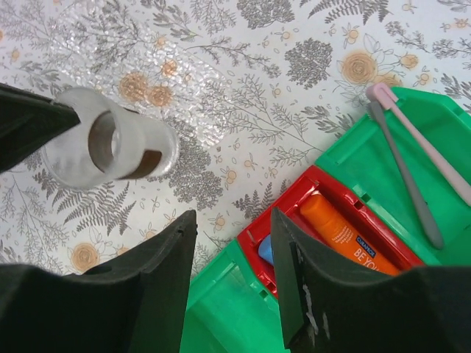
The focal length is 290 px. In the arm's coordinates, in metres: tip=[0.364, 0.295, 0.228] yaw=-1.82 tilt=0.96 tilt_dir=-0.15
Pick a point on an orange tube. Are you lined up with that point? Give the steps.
Orange tube: at (334, 228)
Going straight down, the gripper lands at: (259, 209)
Offset right in the picture ≈ 0.079 m
Offset up in the picture ≈ -0.017 m
Picture right, in the arm's axes = (cos(yaw), sin(yaw)) = (cos(-1.82), sin(-1.82)) = (-0.247, -0.969)
Picture up, in the arm's axes = (-sin(yaw), cos(yaw)) = (0.969, -0.247)
Move = offset right × picture right + offset up × picture up = 0.079 × (-0.247, -0.969) + (-0.017) × (0.969, -0.247) = (-0.036, -0.072) m
Target = tip + move = (0.364, 0.295) + (-0.036, -0.072) = (0.328, 0.223) m
Length of the move = √((-0.036)² + (-0.072)²) = 0.080 m
Lined up (within 0.02 m)? 0.080 ≥ 0.02, so no
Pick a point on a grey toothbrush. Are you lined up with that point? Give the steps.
Grey toothbrush: at (375, 109)
Going straight down, the gripper lands at: (259, 209)
Offset right in the picture ≈ 0.122 m
Offset up in the picture ≈ 0.102 m
Picture right, in the arm's axes = (cos(yaw), sin(yaw)) = (cos(-1.82), sin(-1.82)) = (-0.247, -0.969)
Picture up, in the arm's axes = (-sin(yaw), cos(yaw)) = (0.969, -0.247)
Move = offset right × picture right + offset up × picture up = 0.122 × (-0.247, -0.969) + 0.102 × (0.969, -0.247) = (0.069, -0.143) m
Target = tip + move = (0.364, 0.295) + (0.069, -0.143) = (0.433, 0.152) m
Length of the move = √(0.069² + (-0.143)²) = 0.159 m
Lined up (within 0.02 m)? 0.159 ≥ 0.02, so no
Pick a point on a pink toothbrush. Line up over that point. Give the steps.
Pink toothbrush: at (378, 92)
Going straight down, the gripper lands at: (259, 209)
Offset right in the picture ≈ 0.124 m
Offset up in the picture ≈ 0.118 m
Picture right, in the arm's axes = (cos(yaw), sin(yaw)) = (cos(-1.82), sin(-1.82)) = (-0.247, -0.969)
Picture up, in the arm's axes = (-sin(yaw), cos(yaw)) = (0.969, -0.247)
Move = offset right × picture right + offset up × picture up = 0.124 × (-0.247, -0.969) + 0.118 × (0.969, -0.247) = (0.084, -0.149) m
Target = tip + move = (0.364, 0.295) + (0.084, -0.149) = (0.448, 0.146) m
Length of the move = √(0.084² + (-0.149)²) = 0.171 m
Lined up already (within 0.02 m)? 0.171 ≥ 0.02, so no
